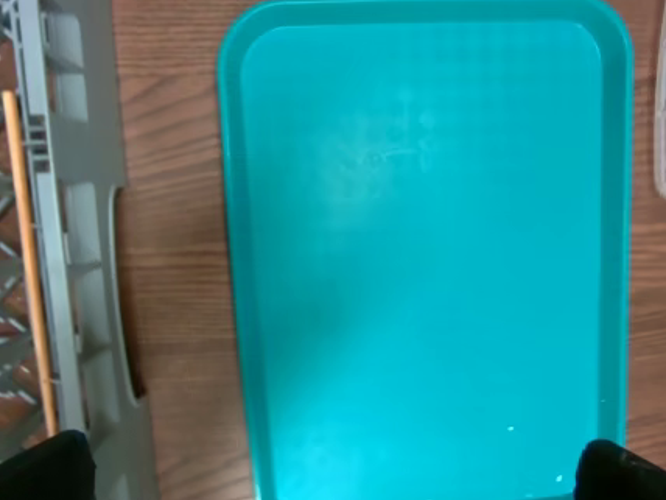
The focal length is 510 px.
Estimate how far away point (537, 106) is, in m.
0.382
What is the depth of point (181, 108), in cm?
35.7
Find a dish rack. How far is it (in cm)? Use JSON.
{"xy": [91, 232], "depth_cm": 30.4}
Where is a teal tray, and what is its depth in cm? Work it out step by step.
Pixel: (430, 232)
Edge pixels: (232, 275), (627, 275)
Apparent size = 627 - 232 = 395 px
Physical size ≈ 30.6 cm
Depth = focal length · physical size / apparent size = 510 · 30.6 / 395 = 39.5 cm
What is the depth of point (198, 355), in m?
0.382
